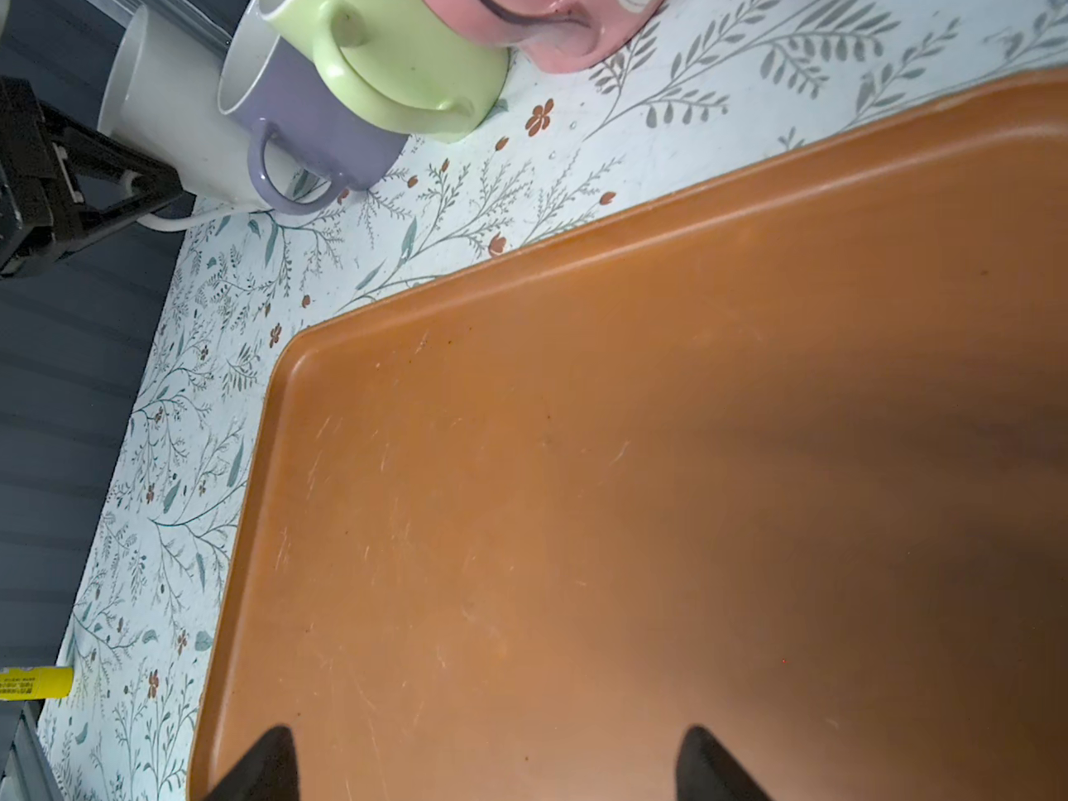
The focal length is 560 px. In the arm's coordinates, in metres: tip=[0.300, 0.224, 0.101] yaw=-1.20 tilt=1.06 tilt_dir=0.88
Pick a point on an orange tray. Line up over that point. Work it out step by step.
Orange tray: pixel (826, 462)
Spot straight below the gripper: (682, 728)
Gap right in the image ≈ 0.050 m
Gap up in the image ≈ 0.061 m
Image right, in the arm's axes = (cos(yaw), sin(yaw)) = (cos(-1.20), sin(-1.20)) = (0.362, -0.932)
Image up, in the arm's axes = (-sin(yaw), cos(yaw)) = (0.932, 0.362)
Move = gap right × image right + gap up × image up = 0.050 × (0.362, -0.932) + 0.061 × (0.932, 0.362) = (0.075, -0.025) m
Target = tip + move = (0.300, 0.224) + (0.075, -0.025) = (0.375, 0.199) m
Distance to move = √(0.075² + (-0.025)²) = 0.079 m
Lined up before the move (within 0.02 m)? 0.079 ≥ 0.02, so no
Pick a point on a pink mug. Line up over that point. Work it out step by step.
Pink mug: pixel (556, 4)
Spot straight below the gripper: (682, 728)
Gap right in the image ≈ 0.003 m
Gap up in the image ≈ 0.235 m
Image right, in the arm's axes = (cos(yaw), sin(yaw)) = (cos(-1.20), sin(-1.20)) = (0.362, -0.932)
Image up, in the arm's axes = (-sin(yaw), cos(yaw)) = (0.932, 0.362)
Move = gap right × image right + gap up × image up = 0.003 × (0.362, -0.932) + 0.235 × (0.932, 0.362) = (0.220, 0.082) m
Target = tip + move = (0.300, 0.224) + (0.220, 0.082) = (0.520, 0.306) m
Distance to move = √(0.220² + 0.082²) = 0.235 m
Lined up before the move (within 0.02 m)? 0.235 ≥ 0.02, so no
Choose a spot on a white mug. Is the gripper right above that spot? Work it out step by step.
White mug: pixel (160, 117)
Spot straight below the gripper: (682, 728)
Gap right in the image ≈ -0.217 m
Gap up in the image ≈ 0.291 m
Image right, in the arm's axes = (cos(yaw), sin(yaw)) = (cos(-1.20), sin(-1.20)) = (0.362, -0.932)
Image up, in the arm's axes = (-sin(yaw), cos(yaw)) = (0.932, 0.362)
Move = gap right × image right + gap up × image up = -0.217 × (0.362, -0.932) + 0.291 × (0.932, 0.362) = (0.193, 0.308) m
Target = tip + move = (0.300, 0.224) + (0.193, 0.308) = (0.493, 0.532) m
Distance to move = √(0.193² + 0.308²) = 0.363 m
Lined up (within 0.02 m)? 0.363 ≥ 0.02, so no
